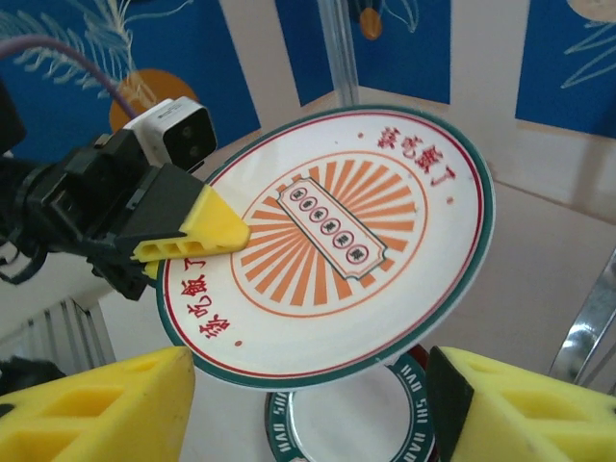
Looking at the surface at (526,212) and the surface at (429,133), what sits nearer the lens is the surface at (429,133).
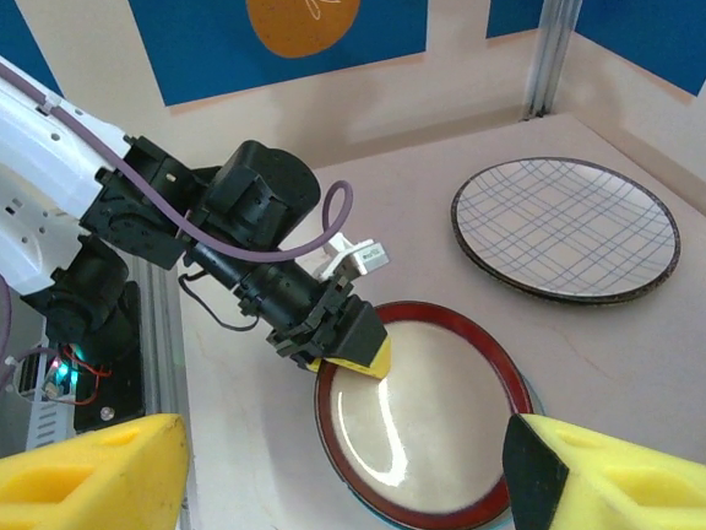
Looking at the surface at (685,421) and the surface at (511,325), what sits nearer the lens is the surface at (685,421).
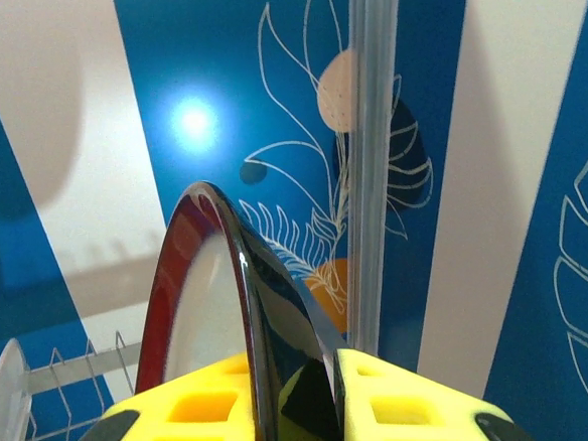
Looking at the surface at (552,310) and the surface at (107,125), what sits nearer the lens is the surface at (552,310).
